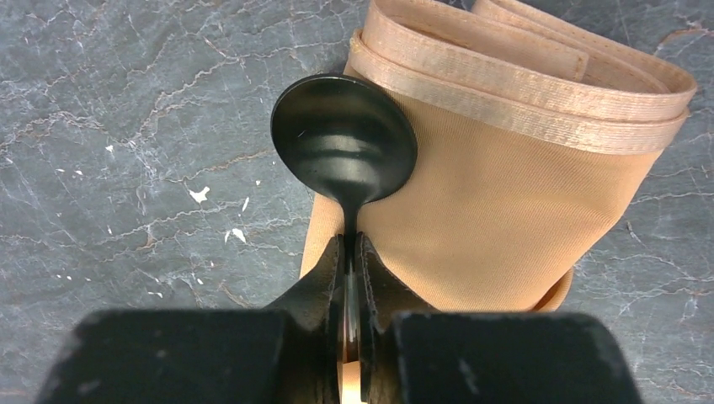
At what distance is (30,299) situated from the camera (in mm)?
230

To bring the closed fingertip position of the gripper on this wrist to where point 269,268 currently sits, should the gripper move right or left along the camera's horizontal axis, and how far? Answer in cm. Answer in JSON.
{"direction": "left", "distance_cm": 4.0}

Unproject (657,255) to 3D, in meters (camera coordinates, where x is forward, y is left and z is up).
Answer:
(0.133, -0.111, -0.019)

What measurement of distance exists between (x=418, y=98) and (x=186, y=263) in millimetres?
144

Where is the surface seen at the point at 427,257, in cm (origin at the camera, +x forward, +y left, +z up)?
(14.6, -2.9, -2.2)

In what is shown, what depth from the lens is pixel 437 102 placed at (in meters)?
0.108

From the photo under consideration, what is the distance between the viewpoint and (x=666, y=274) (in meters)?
0.135

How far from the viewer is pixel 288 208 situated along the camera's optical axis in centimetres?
15.8

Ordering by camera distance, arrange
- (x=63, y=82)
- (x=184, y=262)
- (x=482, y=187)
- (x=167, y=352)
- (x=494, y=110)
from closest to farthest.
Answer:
(x=167, y=352) < (x=494, y=110) < (x=482, y=187) < (x=63, y=82) < (x=184, y=262)

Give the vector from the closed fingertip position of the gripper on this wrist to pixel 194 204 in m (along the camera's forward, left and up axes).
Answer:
(0.019, 0.073, 0.016)

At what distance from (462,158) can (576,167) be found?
0.113ft

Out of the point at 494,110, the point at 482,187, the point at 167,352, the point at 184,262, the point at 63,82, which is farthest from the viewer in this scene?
the point at 184,262

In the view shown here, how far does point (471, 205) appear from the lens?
0.430 feet

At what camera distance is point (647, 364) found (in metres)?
0.154

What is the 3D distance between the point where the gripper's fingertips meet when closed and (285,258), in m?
0.039

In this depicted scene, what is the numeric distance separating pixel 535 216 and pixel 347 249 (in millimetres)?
66

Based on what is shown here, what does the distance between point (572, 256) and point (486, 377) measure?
11.8cm

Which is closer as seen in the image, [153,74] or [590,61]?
[590,61]

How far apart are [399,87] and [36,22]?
15.0 centimetres

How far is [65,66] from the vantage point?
0.152m

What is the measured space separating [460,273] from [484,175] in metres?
0.043

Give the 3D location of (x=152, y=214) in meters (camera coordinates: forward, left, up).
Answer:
(0.176, 0.099, -0.005)

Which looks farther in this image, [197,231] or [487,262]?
[197,231]

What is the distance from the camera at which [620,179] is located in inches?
4.37

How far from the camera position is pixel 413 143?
0.121m

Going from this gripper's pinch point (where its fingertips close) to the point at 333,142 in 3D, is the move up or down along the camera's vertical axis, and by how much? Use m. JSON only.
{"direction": "up", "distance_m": 0.037}
